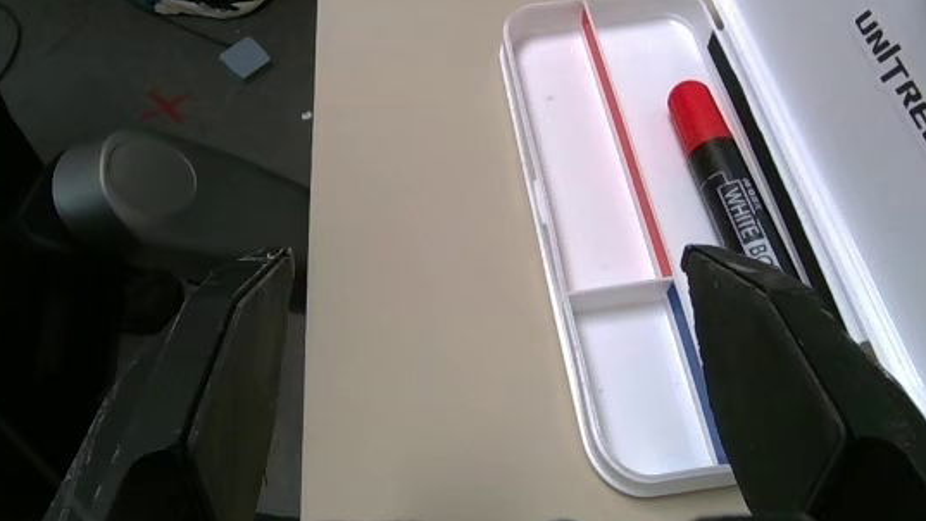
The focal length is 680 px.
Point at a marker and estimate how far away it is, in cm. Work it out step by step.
Pixel: (744, 223)
Opposite edges: (704, 196), (749, 174)
Span in pixels = √((749 − 704)² + (196 − 174)²) = 50 px
True span ≈ 1.7 cm
Distance = focal length × true span ÷ span in pixels = 680 × 1.7 ÷ 50 = 23.1 cm
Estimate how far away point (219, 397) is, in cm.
8.5
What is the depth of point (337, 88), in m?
0.29
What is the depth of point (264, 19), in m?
1.39
